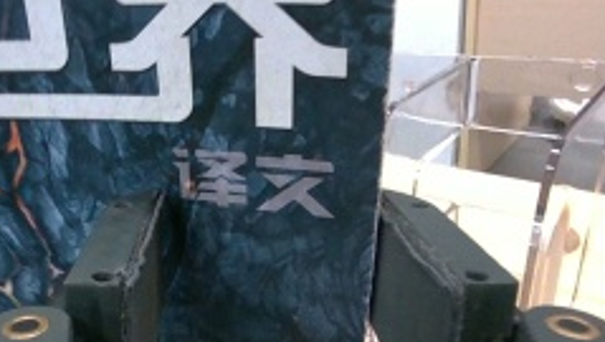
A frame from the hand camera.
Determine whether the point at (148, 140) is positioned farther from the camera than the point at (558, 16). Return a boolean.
false

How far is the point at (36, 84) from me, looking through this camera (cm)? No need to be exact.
10

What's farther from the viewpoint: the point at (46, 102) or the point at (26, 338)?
point at (46, 102)

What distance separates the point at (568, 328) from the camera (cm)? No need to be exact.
7

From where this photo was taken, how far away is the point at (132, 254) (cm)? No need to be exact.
7

